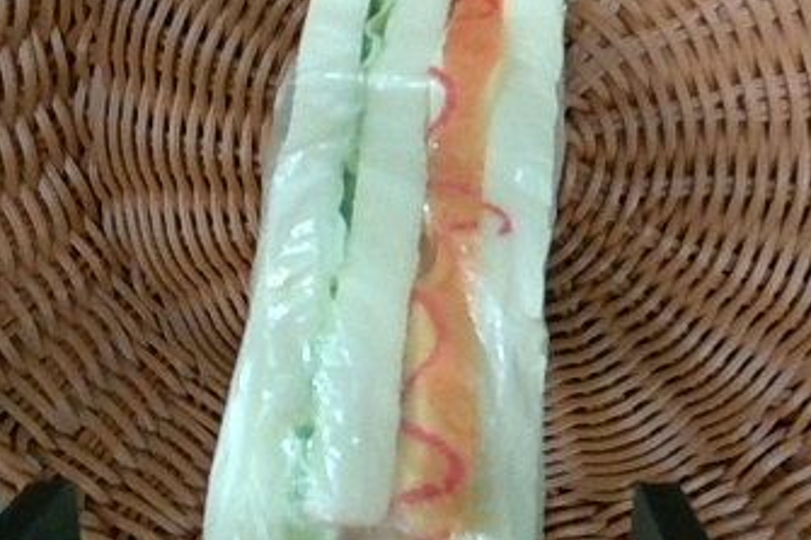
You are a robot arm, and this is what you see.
For alignment with the sandwich located at x=403, y=257, what lateral step should the arm take? Tell me briefly.
I'd say 0.7 cm right.
